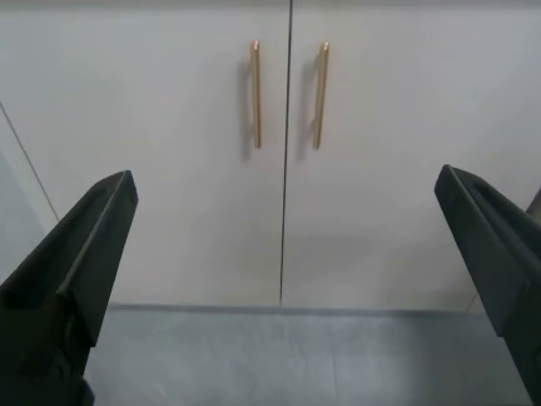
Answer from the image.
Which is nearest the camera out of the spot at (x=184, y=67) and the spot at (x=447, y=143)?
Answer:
spot at (x=184, y=67)
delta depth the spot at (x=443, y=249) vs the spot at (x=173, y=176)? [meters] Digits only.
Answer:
0.12
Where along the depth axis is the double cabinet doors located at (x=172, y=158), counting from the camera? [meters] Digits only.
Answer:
0.63
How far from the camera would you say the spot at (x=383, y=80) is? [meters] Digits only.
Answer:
0.53
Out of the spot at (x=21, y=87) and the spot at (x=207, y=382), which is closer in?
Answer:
spot at (x=21, y=87)
